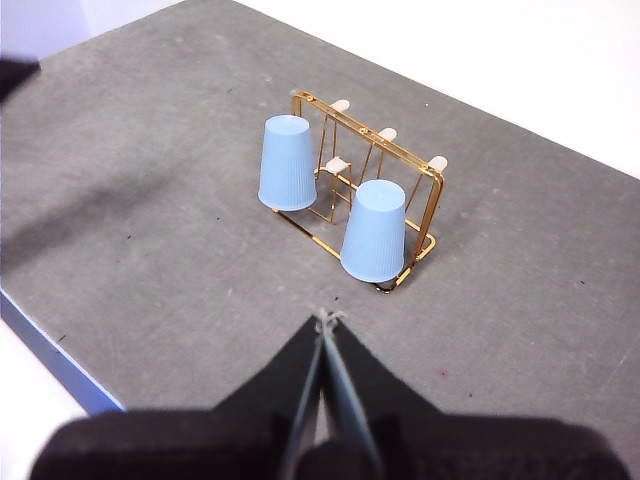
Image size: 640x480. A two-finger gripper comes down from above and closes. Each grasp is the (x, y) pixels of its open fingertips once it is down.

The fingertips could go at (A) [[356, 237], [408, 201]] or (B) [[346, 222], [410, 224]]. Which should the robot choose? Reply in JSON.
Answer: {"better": "B", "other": "blocked"}

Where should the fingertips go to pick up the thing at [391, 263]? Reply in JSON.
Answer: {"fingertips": [[340, 212], [412, 229]]}

